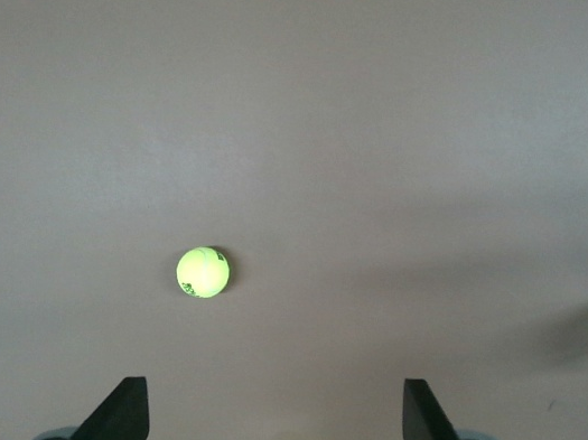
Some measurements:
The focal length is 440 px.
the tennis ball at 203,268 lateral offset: Left by 11.9 centimeters.
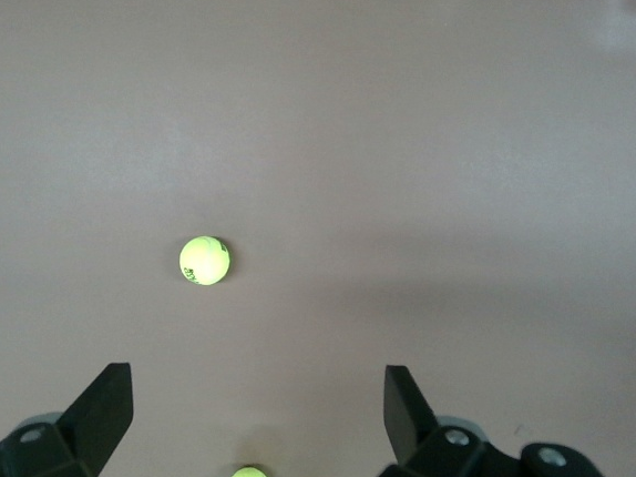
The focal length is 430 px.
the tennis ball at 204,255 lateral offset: Left by 9.9 centimeters.
